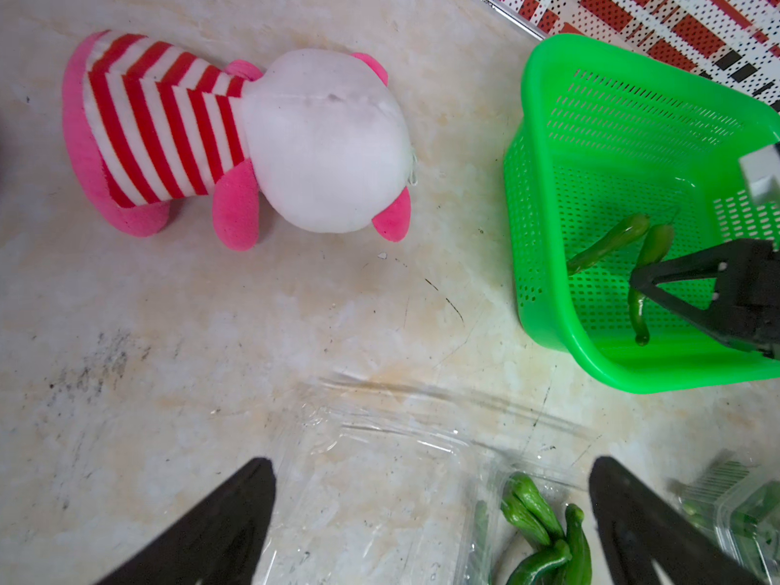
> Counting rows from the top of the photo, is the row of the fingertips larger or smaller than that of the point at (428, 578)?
smaller
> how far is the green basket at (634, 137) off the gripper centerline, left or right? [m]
right by 0.225
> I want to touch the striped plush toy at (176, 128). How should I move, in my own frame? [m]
left by 0.135 / up by 0.081 / forward by 0.129
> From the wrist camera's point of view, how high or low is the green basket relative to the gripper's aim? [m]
up by 0.065
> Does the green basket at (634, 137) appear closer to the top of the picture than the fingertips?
yes
